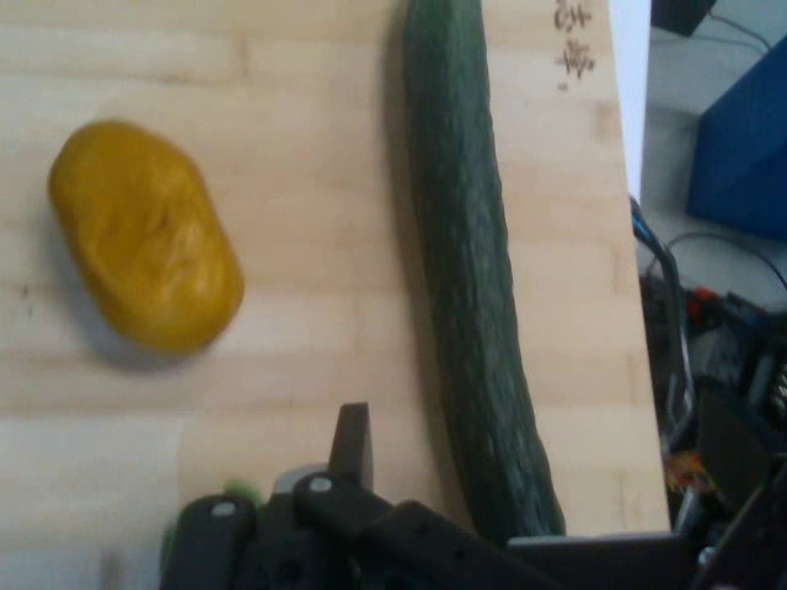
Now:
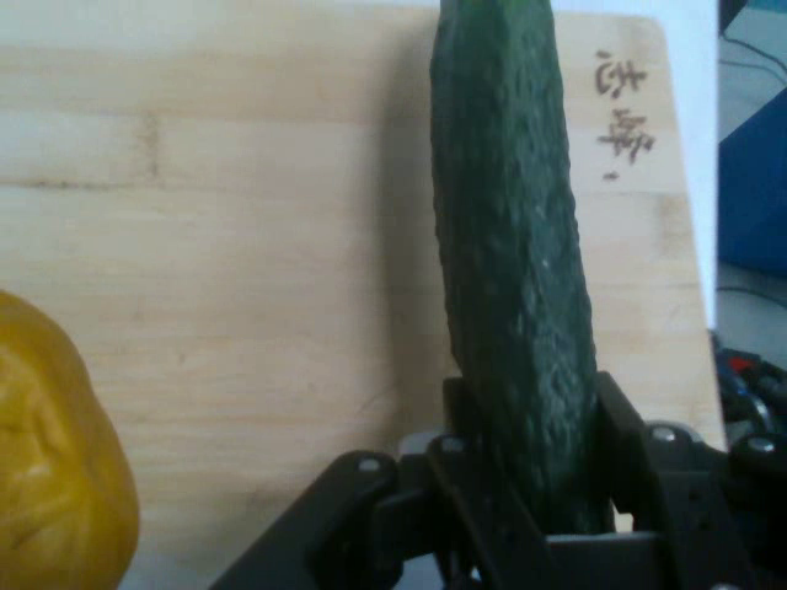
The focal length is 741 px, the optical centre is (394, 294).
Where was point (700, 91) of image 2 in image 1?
[636, 32]
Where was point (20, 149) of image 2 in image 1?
[154, 52]
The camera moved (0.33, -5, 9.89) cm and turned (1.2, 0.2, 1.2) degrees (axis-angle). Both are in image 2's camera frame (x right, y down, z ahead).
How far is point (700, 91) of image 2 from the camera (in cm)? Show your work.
Match in image 1: (636, 32)
Lens distortion: small
Corrected for the turn = (636, 32) rotated by (-1.2, -0.2, -1.2) degrees = (626, 45)
Shift in x = 626 - 700 = -74 px
Pixels from centre = 626 - 394 = 232 px
Depth = (focal length · move right - pixels from centre · move ahead) / shift = (741 · 0.33 - 232 · 9.89) / (-74) = (244.53 - 2294.48) / (-74) = -2049.95 / (-74) = 27.7 cm
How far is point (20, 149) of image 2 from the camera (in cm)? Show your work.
Match in image 1: (154, 52)
Lens distortion: small
Corrected for the turn = (154, 52) rotated by (-1.2, -0.2, -1.2) degrees = (148, 74)
Shift in x = 148 - 20 = 128 px
Pixels from centre = 148 - 394 = -246 px
Depth = (focal length · move right - pixels from centre · move ahead) / shift = (741 · 0.33 - (-246) · 9.89) / 128 = (244.53 - (-2432.94)) / 128 = 2677.47 / 128 = 20.9 cm
